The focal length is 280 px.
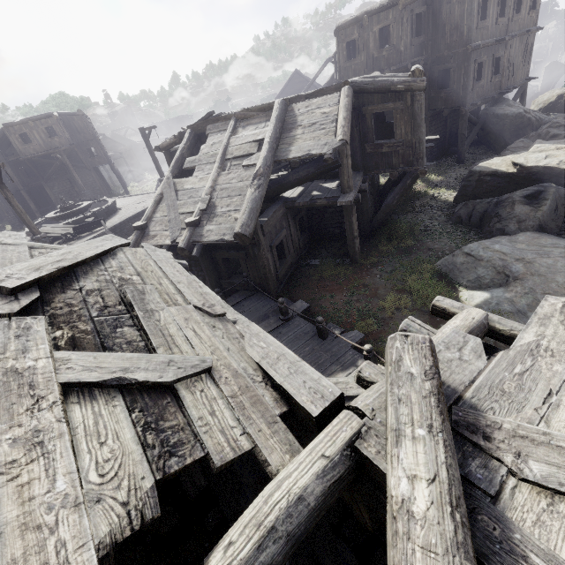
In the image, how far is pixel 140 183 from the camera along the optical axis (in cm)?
4694

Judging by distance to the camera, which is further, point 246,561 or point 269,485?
point 269,485

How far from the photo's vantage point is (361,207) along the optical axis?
1183cm

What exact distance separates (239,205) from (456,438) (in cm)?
829

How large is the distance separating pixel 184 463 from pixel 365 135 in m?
11.4

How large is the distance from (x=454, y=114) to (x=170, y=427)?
25.3 m

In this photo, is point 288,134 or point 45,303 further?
point 288,134

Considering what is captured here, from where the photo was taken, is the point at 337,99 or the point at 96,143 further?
the point at 96,143

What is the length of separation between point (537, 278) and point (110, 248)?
31.9ft

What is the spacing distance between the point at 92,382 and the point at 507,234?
39.5 feet

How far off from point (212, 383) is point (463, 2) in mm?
21489

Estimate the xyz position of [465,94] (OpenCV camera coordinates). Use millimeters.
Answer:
(10375, -10625, 16000)

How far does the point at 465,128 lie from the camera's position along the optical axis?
16.8m

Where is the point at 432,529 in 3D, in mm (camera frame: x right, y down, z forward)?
(789, 1301, 1489)

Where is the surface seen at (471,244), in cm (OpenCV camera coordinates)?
(592, -117, 883)

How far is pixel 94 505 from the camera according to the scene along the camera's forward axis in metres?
1.70

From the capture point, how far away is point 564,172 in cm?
967

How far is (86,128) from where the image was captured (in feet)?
103

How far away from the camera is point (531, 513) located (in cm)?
175

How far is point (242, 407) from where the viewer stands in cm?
273

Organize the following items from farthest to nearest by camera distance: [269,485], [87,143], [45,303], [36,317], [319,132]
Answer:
[87,143]
[319,132]
[45,303]
[36,317]
[269,485]

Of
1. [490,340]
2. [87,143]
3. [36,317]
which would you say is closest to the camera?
[36,317]

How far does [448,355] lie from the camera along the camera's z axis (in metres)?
2.96
